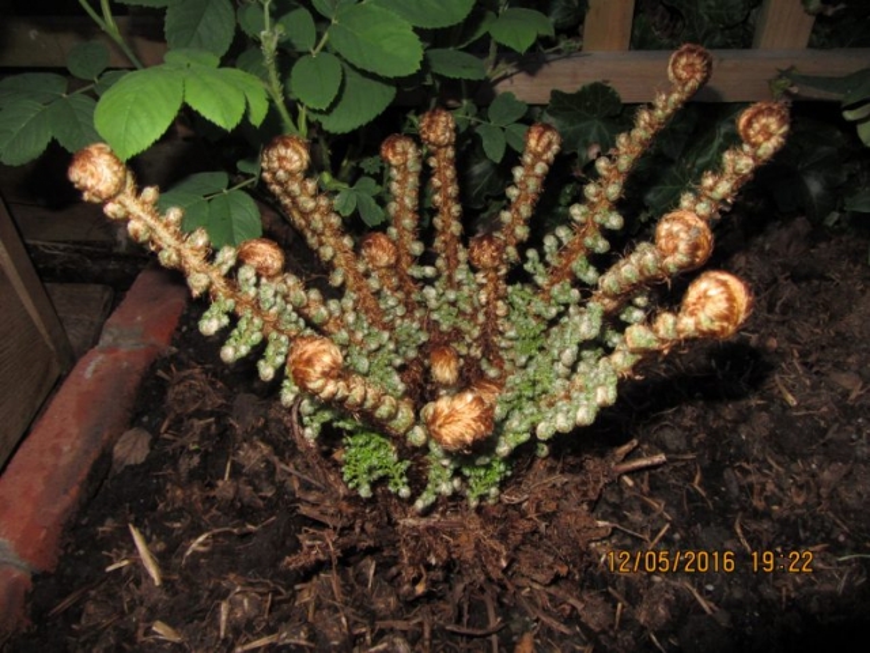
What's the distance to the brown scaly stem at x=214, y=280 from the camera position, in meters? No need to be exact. 0.58 meters
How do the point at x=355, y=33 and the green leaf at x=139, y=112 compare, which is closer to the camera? the green leaf at x=139, y=112
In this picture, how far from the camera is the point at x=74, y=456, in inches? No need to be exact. 33 inches
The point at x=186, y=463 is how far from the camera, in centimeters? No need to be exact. 85 centimeters
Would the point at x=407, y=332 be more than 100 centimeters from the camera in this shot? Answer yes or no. no
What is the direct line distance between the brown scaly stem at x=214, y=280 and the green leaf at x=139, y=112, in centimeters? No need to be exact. 11 centimeters
